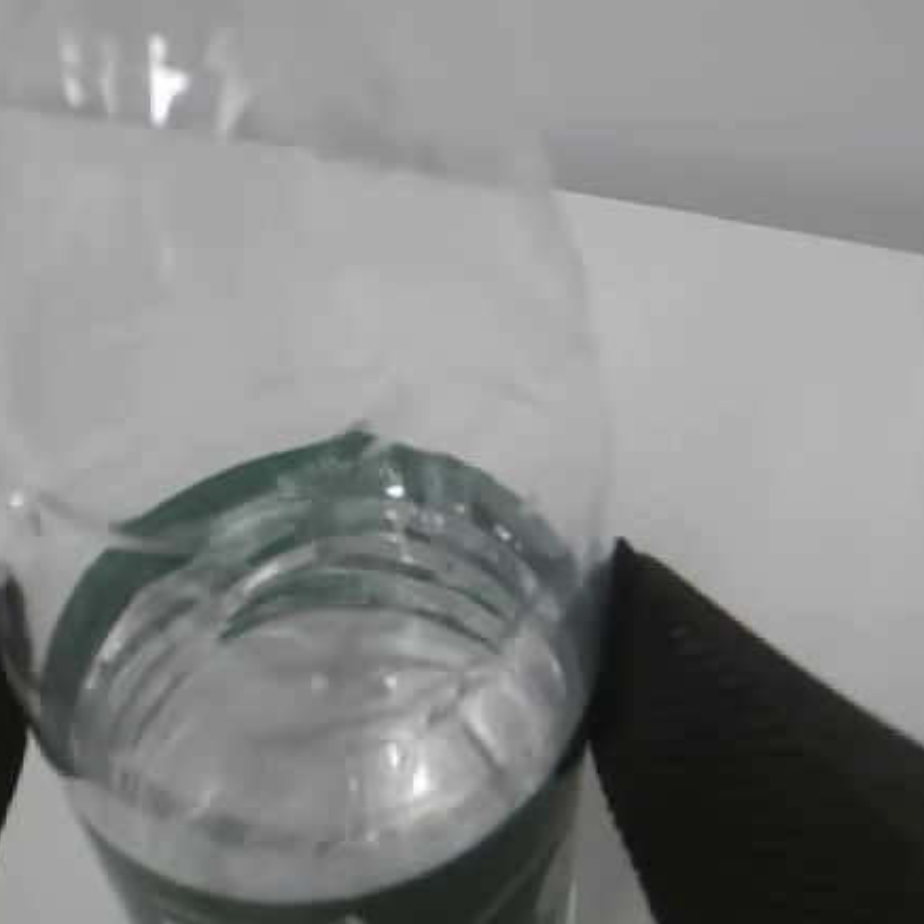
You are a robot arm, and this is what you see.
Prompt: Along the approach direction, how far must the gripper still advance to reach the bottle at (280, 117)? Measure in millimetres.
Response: 302 mm more.

